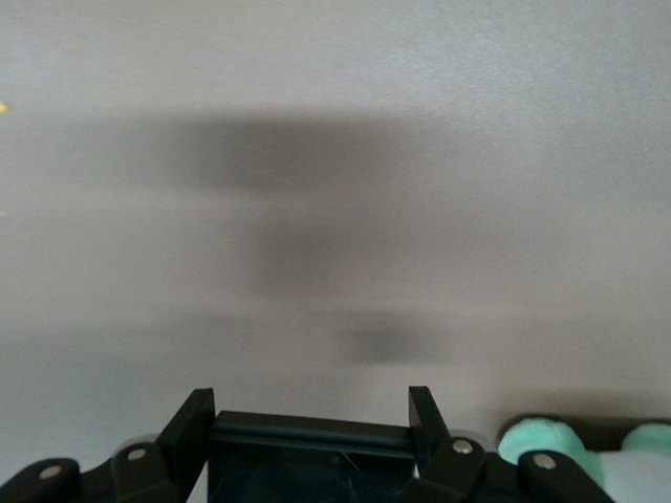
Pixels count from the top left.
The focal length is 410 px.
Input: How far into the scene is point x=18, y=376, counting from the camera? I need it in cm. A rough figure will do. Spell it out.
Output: twenty-three centimetres
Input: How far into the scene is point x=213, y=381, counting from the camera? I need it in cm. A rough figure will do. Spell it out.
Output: twenty-two centimetres
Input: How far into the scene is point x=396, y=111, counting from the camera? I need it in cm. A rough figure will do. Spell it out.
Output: seventeen centimetres
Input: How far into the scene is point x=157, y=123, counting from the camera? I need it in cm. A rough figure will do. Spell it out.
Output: eighteen centimetres
